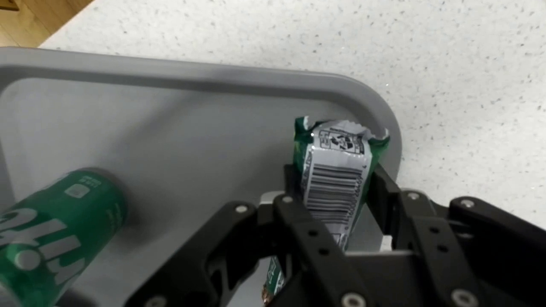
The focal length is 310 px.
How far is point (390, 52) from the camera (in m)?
0.20
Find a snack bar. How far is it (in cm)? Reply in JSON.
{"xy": [336, 183], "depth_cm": 15.1}
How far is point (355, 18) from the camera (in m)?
0.20
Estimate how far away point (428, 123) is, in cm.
22.1
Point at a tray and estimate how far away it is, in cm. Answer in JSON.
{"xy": [192, 124], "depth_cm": 22.1}
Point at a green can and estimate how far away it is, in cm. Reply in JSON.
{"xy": [64, 235], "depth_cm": 17.5}
